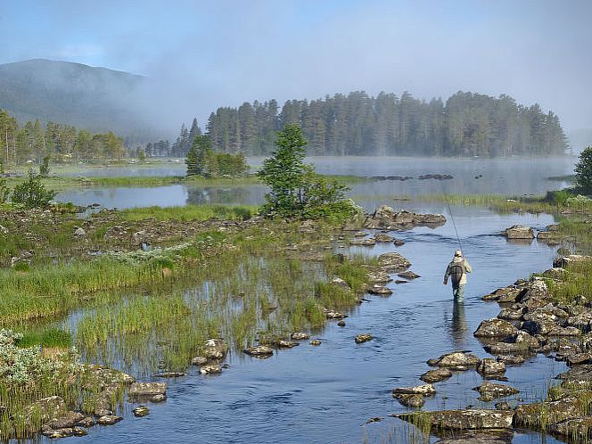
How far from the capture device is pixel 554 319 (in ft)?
83.2

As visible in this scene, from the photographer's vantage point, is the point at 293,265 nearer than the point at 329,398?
No

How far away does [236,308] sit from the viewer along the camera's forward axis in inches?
1152

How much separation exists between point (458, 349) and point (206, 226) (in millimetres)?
32955

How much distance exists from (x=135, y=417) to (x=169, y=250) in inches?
813

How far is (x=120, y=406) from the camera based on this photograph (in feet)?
62.1

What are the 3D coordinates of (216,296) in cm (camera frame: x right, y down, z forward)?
(-335, 313, 3107)

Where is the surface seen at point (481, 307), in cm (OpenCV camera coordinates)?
(735, 338, 2931)

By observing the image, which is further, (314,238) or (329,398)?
(314,238)

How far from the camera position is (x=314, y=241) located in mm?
48086

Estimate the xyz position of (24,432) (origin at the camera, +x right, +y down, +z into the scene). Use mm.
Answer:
(-6250, 4855, 17061)

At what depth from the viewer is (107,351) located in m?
23.1

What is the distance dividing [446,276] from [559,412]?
12937mm

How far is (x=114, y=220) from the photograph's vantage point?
186ft

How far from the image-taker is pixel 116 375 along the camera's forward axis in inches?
800

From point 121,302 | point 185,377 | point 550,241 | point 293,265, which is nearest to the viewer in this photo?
point 185,377

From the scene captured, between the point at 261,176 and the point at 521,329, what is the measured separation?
112ft

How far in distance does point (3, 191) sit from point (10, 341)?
55016 millimetres

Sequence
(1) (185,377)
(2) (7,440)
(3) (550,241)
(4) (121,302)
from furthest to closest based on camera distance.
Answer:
1. (3) (550,241)
2. (4) (121,302)
3. (1) (185,377)
4. (2) (7,440)

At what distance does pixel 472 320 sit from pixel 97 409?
14378 millimetres

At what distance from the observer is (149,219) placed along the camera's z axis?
5815 centimetres

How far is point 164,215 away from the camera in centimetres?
6111
